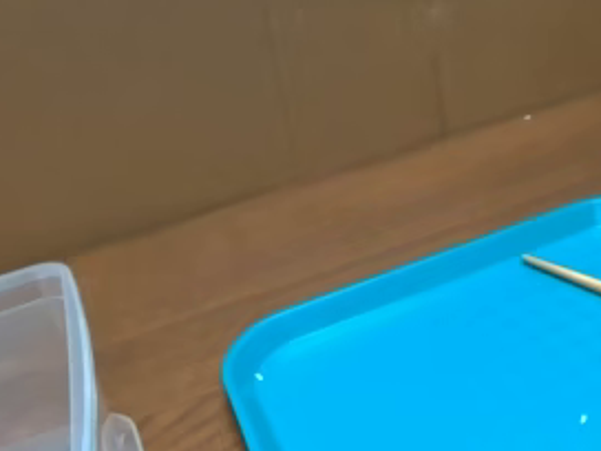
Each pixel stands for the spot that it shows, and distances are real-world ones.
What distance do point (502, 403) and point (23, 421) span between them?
240 mm

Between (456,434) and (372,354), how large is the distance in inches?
3.15

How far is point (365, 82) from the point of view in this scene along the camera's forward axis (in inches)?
24.52

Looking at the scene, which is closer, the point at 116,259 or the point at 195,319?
the point at 195,319

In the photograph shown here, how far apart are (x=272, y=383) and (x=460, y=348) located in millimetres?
104

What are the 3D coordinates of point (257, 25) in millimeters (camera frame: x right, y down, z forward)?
(-33, -157, 579)

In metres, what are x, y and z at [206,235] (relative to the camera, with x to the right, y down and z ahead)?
(-0.075, 0.009, 0.585)

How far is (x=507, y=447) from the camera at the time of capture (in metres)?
0.313

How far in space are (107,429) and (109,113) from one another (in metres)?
0.290

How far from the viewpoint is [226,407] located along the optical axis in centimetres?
38.4

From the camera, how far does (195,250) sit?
0.565m

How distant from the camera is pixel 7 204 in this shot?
0.579 meters

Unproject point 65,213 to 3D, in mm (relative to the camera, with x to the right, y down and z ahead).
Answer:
(-191, -9, 593)

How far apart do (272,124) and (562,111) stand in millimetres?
272

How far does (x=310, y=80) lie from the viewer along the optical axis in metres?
0.609

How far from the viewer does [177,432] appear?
374mm

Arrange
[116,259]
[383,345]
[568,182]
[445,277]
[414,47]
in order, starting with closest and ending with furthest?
1. [383,345]
2. [445,277]
3. [568,182]
4. [116,259]
5. [414,47]

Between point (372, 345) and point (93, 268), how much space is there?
269 millimetres

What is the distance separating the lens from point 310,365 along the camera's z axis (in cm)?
39.8

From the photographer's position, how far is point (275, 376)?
39.6 centimetres

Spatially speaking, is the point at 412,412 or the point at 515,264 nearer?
the point at 412,412

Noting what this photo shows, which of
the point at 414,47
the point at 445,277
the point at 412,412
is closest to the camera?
the point at 412,412

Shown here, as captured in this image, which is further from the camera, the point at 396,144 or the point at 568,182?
the point at 396,144
